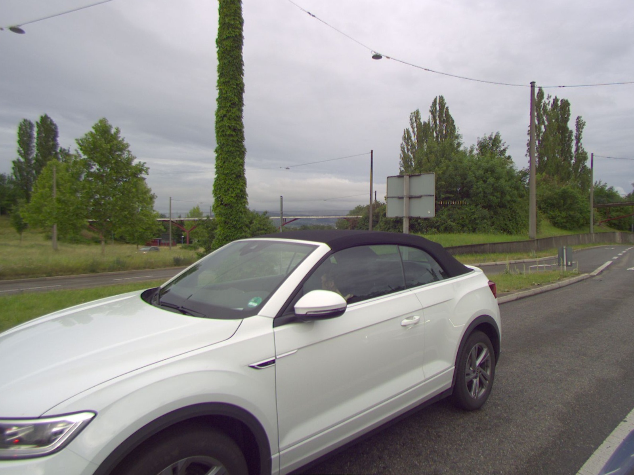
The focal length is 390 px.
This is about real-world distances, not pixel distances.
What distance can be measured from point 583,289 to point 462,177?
2398 cm

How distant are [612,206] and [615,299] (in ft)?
260

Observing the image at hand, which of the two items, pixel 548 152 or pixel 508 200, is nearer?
pixel 508 200

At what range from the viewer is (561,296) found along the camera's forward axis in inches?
376

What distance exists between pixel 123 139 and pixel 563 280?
1198 inches

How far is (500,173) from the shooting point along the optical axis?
31768mm

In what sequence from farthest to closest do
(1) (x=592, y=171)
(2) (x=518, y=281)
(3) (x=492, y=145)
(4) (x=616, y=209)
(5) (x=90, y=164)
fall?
1. (4) (x=616, y=209)
2. (1) (x=592, y=171)
3. (3) (x=492, y=145)
4. (5) (x=90, y=164)
5. (2) (x=518, y=281)

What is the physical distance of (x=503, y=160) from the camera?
109ft

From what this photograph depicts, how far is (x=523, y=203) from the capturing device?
1287 inches

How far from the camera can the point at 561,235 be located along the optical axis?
34.9m

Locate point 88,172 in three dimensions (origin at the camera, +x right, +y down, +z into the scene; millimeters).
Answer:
(-16741, -4569, 29445)

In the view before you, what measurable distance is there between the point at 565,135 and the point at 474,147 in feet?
155

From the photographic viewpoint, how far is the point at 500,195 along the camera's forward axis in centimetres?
3224

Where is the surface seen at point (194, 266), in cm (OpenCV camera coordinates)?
(-100, 23, 327)

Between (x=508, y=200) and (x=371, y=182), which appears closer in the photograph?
(x=508, y=200)

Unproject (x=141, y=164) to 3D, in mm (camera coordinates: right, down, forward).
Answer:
(-13478, -5441, 30818)

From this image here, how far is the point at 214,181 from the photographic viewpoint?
1453 cm

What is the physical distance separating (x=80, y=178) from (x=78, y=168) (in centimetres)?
289

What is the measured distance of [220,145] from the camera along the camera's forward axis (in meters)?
14.4

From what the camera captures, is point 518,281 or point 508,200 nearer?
point 518,281

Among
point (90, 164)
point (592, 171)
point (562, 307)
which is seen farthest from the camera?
point (592, 171)

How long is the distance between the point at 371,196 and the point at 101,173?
25318mm

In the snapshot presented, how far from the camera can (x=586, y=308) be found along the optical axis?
7.97 meters
